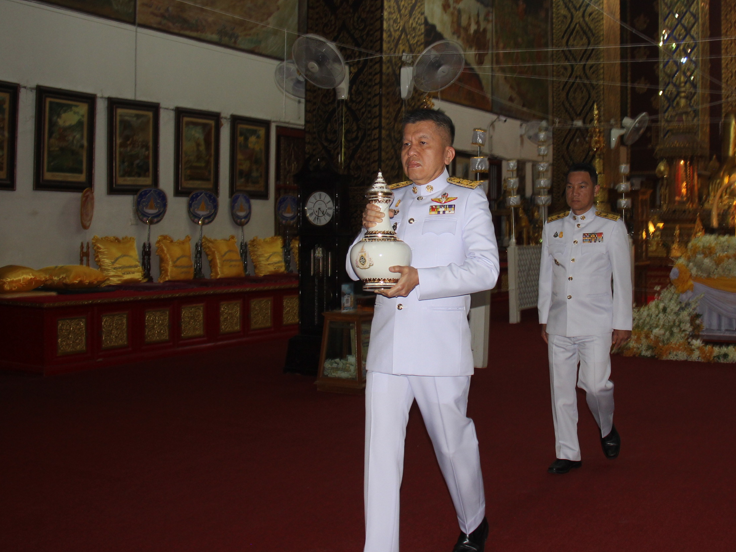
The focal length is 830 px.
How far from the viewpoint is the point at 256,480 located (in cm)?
453

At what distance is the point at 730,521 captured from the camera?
3.68 m

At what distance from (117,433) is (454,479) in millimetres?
3274

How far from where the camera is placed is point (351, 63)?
8.28 m

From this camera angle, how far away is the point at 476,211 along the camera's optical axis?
307 cm

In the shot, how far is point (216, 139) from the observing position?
12044mm

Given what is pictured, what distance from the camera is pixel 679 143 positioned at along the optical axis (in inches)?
479

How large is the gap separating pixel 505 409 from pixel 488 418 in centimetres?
37

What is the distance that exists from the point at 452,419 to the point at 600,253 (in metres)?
1.97

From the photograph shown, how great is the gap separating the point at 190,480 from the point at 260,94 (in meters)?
9.14

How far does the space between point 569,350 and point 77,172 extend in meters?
7.39

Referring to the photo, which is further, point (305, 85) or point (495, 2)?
point (495, 2)

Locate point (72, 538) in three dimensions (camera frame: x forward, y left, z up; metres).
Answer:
(3.70, 1.24, -1.11)

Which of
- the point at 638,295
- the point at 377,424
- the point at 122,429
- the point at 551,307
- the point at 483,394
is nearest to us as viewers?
the point at 377,424

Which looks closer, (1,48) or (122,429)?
(122,429)

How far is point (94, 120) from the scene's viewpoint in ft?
33.9

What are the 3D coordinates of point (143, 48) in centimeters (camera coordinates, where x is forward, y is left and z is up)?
(1098, 290, 295)

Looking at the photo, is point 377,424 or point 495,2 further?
point 495,2

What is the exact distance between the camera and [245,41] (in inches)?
494

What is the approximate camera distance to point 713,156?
59.6 feet

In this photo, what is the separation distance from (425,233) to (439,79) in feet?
15.3

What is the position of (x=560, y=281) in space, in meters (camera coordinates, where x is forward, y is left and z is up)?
(4.66, -1.10, -0.03)

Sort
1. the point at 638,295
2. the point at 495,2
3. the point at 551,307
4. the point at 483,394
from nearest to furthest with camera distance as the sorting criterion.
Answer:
the point at 551,307, the point at 483,394, the point at 638,295, the point at 495,2
